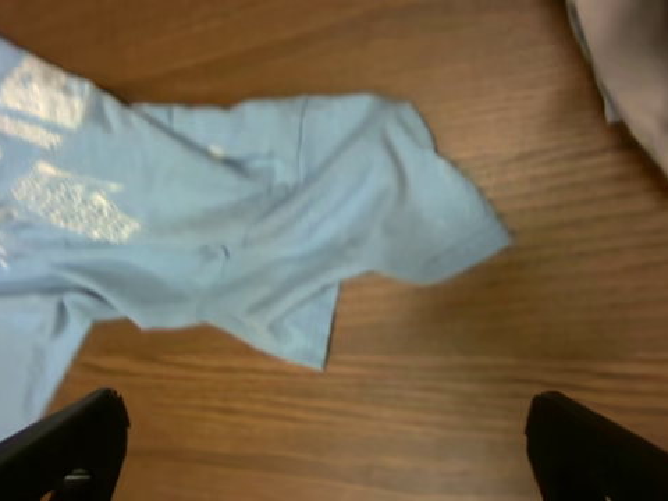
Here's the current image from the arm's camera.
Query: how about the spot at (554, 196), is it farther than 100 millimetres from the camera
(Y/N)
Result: Y.
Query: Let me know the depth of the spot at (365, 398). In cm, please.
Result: 29.7
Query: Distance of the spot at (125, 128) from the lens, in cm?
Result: 33.8
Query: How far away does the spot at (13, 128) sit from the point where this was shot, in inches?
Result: 14.7
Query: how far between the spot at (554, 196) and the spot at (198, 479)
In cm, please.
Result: 31.7
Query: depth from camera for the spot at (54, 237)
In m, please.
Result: 0.370
